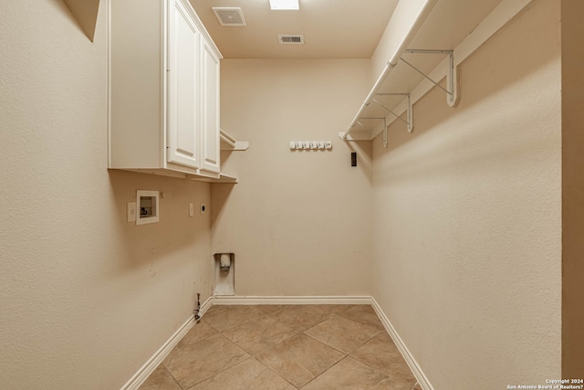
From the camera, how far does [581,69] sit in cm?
68

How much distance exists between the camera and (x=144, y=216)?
1.60 metres

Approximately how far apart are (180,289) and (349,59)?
2.83 m

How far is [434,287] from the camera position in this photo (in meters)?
1.37

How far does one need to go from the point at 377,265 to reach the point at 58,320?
237 centimetres

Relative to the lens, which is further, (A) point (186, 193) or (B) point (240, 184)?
(B) point (240, 184)

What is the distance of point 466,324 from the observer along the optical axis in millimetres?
1084

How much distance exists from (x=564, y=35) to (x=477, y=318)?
1005 millimetres

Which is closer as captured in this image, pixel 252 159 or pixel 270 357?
pixel 270 357

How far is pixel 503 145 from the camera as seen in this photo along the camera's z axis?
0.88 m

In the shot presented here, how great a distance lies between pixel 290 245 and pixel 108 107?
6.52 feet

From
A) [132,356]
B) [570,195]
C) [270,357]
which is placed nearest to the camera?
[570,195]

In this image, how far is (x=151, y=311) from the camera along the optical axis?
165cm

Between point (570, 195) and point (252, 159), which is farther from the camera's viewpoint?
point (252, 159)

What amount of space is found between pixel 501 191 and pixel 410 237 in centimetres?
88

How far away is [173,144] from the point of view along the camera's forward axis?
1.30 metres

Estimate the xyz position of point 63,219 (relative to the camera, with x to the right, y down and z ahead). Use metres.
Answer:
(-0.98, 0.11, 1.06)

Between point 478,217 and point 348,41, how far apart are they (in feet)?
6.91

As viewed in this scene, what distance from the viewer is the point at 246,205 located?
8.93 feet

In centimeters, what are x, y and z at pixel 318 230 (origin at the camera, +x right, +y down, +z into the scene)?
(30, 39, 271)

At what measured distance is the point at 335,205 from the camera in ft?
8.87

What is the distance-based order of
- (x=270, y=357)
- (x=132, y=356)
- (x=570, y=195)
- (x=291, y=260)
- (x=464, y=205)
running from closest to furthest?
(x=570, y=195) < (x=464, y=205) < (x=132, y=356) < (x=270, y=357) < (x=291, y=260)

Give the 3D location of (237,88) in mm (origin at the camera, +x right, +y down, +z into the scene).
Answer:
(-602, -1184, 2725)
